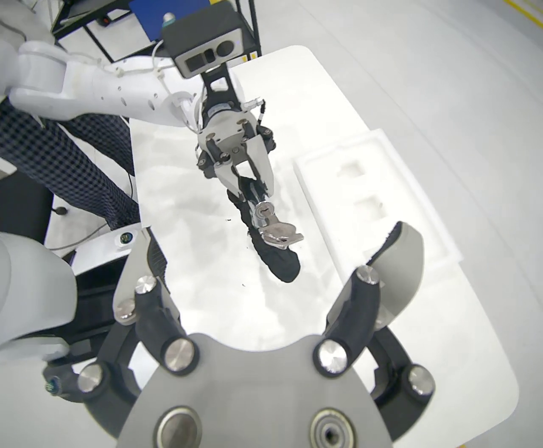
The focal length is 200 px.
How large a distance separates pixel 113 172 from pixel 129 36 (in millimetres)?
1698

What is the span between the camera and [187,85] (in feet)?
0.942

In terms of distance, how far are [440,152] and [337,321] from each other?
1.444m

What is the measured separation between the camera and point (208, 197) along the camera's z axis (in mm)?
485

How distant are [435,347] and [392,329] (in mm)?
80

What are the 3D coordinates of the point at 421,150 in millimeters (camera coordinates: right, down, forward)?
(892, -369, 1086)

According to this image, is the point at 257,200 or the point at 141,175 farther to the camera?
the point at 141,175

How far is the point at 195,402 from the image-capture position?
0.160ft

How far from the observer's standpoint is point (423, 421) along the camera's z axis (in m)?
0.293

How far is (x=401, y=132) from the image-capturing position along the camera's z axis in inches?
44.79

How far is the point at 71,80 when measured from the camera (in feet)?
1.055

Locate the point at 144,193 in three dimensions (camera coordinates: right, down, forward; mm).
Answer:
(-308, -56, 515)

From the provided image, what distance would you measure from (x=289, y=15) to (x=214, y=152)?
2.183 meters

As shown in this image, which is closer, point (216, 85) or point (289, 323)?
point (216, 85)

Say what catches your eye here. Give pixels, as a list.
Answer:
- lock (279, 232)

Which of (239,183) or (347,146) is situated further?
(347,146)

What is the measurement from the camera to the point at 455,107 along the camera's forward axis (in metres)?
1.140

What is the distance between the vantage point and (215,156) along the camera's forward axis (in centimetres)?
21.4
